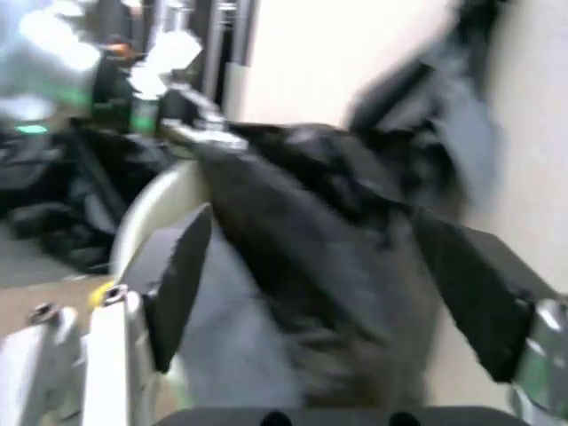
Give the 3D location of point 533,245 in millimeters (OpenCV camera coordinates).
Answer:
(314, 28, 355)

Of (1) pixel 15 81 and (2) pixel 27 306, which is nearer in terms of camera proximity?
(1) pixel 15 81

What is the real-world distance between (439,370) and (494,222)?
184 mm

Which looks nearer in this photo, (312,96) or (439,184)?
(439,184)

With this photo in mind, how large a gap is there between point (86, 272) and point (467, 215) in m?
0.872

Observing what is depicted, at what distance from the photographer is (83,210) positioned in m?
0.858

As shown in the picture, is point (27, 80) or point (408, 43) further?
point (408, 43)

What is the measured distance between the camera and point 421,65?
39.7cm

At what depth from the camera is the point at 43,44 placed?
0.965ft

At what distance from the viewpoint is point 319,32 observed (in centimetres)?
63.6

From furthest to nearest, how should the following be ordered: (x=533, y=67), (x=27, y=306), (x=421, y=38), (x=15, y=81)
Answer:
(x=27, y=306), (x=421, y=38), (x=533, y=67), (x=15, y=81)

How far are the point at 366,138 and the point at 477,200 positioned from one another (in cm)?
15.6

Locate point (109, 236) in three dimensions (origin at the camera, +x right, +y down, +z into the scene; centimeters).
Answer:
(-49.6, 4.7, 83.6)

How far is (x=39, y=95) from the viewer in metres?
0.300

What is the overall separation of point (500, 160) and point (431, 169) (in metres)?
0.112

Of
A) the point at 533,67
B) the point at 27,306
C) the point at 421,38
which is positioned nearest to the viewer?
the point at 533,67

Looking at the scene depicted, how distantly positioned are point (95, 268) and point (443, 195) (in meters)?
0.838

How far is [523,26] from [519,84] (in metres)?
0.055

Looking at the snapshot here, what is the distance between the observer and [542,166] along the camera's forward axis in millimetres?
350

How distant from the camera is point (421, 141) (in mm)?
366

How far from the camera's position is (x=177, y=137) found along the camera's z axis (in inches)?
13.30

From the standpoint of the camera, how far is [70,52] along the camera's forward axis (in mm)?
304

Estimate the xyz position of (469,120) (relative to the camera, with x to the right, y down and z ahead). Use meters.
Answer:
(0.224, -0.084, 0.341)
